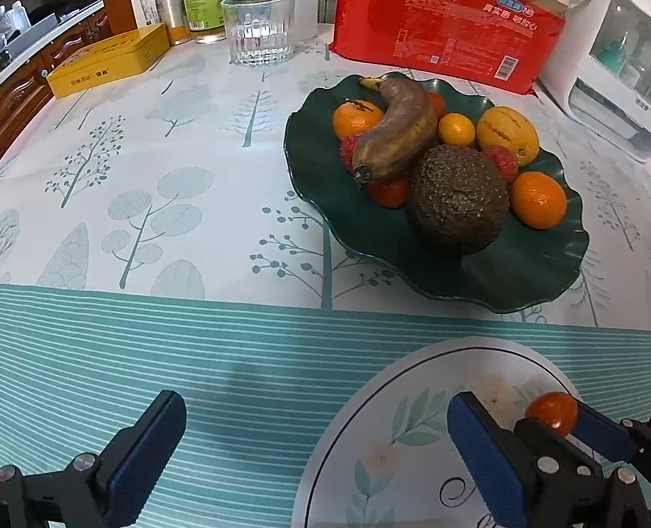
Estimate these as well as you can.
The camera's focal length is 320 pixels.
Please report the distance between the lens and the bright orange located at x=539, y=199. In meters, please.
0.190 m
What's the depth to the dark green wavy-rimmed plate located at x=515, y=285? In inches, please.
6.8 in
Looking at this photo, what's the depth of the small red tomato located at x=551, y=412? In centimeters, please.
11.7 cm
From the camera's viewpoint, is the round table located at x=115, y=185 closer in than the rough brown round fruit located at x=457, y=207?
no
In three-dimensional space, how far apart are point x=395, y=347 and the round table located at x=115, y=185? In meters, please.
0.240 m
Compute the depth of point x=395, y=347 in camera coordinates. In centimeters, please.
16.6 cm
